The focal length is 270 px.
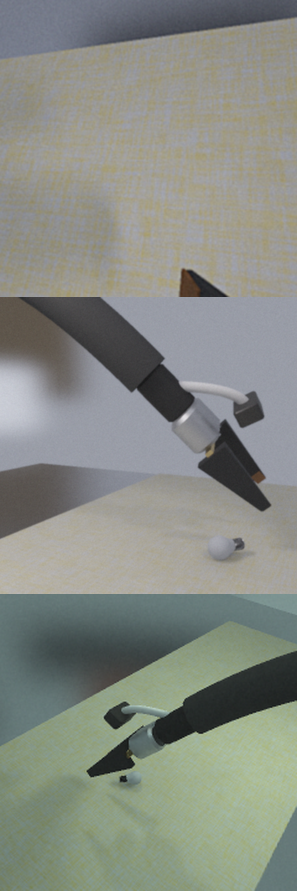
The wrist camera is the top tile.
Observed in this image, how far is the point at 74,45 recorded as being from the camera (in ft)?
6.25

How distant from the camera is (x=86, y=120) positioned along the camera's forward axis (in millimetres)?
273

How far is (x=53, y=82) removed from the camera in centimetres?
31.5

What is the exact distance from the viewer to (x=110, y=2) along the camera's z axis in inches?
83.78

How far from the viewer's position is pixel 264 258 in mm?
181

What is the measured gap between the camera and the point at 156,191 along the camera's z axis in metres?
0.22

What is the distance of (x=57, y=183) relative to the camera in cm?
23.0

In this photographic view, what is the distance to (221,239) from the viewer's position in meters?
0.19
